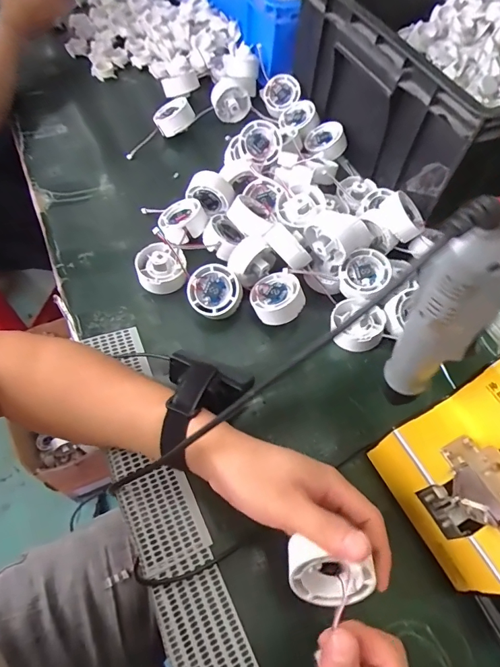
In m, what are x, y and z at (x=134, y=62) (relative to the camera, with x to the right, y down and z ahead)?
(-0.193, -0.452, 0.694)

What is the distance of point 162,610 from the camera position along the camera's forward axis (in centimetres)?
31.1

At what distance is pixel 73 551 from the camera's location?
45.9 centimetres

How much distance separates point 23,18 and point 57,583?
2.853ft

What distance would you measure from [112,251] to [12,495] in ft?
2.819

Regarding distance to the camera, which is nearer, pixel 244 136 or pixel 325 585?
pixel 325 585

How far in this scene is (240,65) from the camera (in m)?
0.649

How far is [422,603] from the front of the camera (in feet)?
1.074

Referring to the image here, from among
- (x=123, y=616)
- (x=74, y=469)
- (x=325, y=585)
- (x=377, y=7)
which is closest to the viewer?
(x=325, y=585)

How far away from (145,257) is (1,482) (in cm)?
89.6

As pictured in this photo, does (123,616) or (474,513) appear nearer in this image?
(474,513)

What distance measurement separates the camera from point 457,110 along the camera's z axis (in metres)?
0.403

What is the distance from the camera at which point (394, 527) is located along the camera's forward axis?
1.159 feet

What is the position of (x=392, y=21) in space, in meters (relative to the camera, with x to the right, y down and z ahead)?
(0.232, -0.509, 0.677)

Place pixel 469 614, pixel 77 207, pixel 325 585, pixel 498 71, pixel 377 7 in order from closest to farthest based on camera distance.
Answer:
pixel 325 585
pixel 469 614
pixel 77 207
pixel 498 71
pixel 377 7

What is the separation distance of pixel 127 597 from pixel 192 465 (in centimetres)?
22.3

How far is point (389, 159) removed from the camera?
0.539 meters

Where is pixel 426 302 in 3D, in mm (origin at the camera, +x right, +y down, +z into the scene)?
(97, -17, 229)

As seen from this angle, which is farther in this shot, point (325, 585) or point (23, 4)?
point (23, 4)

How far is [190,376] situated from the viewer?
13.15 inches

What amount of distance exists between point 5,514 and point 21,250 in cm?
68.0

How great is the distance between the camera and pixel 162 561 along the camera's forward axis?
0.326 m

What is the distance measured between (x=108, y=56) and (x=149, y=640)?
824 mm
